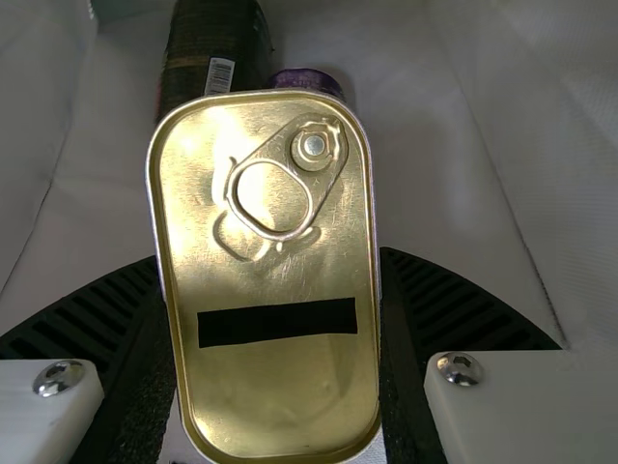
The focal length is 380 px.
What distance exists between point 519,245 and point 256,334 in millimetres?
200

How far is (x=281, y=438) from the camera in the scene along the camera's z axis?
98 millimetres

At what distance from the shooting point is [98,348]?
75mm

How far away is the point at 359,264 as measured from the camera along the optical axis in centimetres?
9.5

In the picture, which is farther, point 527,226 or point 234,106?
point 527,226

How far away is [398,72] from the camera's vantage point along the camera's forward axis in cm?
28.9

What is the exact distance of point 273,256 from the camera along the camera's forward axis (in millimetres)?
94

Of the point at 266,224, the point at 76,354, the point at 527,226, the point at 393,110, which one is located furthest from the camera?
the point at 393,110

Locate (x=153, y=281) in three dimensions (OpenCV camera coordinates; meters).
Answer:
(-0.040, 0.013, 0.098)

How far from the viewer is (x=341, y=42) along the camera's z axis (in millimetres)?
305

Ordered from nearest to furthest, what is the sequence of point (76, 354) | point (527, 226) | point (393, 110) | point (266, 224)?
point (76, 354) → point (266, 224) → point (527, 226) → point (393, 110)

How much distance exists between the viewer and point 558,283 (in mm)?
221

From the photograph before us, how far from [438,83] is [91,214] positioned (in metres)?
0.266

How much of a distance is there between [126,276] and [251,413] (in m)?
0.048

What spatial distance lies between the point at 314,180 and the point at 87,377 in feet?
0.200

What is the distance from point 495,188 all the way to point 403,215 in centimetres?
6.3

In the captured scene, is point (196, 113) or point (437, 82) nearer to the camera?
point (196, 113)

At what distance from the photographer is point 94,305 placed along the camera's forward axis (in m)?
0.085

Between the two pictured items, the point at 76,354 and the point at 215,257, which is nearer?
the point at 76,354

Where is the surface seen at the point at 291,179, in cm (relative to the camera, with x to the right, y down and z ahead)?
(-0.4, -1.3, 9.2)

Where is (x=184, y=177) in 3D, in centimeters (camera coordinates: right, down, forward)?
(-3.0, -1.3, 9.2)

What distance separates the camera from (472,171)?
25.4 centimetres

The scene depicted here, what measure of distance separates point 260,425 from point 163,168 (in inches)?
2.74
